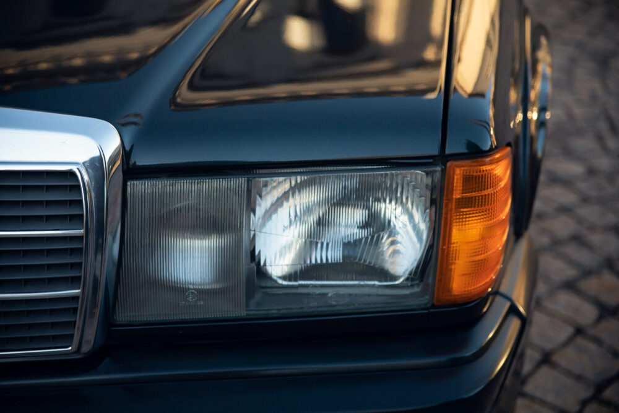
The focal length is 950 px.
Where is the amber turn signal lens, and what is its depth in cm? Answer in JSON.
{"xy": [473, 226], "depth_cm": 115.5}
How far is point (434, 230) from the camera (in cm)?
114.6
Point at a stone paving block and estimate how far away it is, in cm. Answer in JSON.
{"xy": [571, 307], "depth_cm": 199.2}
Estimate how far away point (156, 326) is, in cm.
116.5
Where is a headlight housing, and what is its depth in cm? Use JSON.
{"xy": [278, 244], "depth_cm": 114.6}
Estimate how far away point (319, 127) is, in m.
1.103
